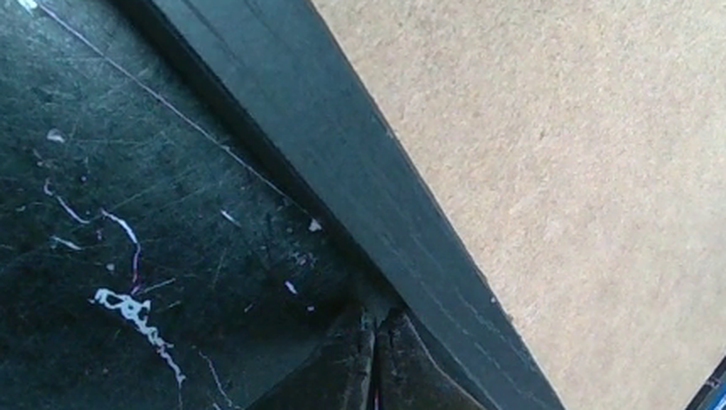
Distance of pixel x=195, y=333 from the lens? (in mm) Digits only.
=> 121
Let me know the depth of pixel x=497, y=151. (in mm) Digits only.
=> 135
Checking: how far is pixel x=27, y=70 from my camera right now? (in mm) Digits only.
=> 85
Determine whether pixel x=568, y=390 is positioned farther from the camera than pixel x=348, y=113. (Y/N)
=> Y
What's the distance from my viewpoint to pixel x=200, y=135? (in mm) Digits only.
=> 105
